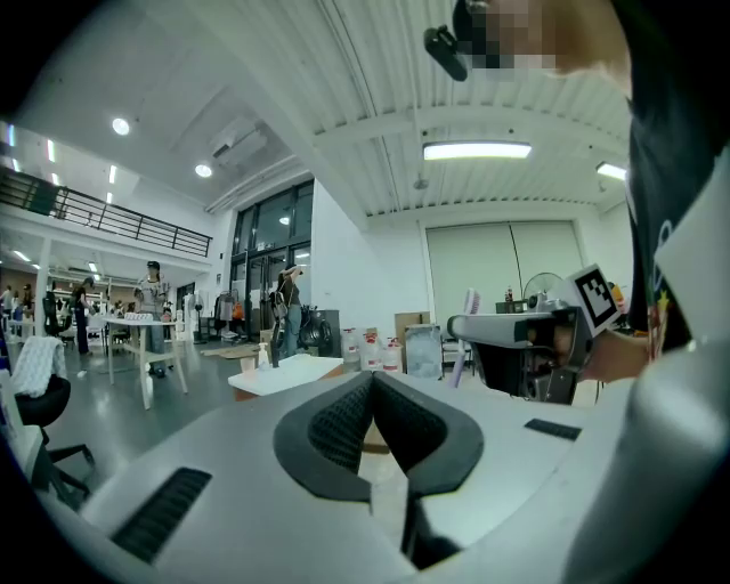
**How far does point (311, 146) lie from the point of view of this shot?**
1.4 m

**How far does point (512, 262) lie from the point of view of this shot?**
2.7 m

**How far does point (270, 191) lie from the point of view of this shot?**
4.5 m

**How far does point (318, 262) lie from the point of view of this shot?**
3.6 m

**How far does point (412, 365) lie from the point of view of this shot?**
2.4 m

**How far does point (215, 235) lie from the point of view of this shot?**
5.0 m

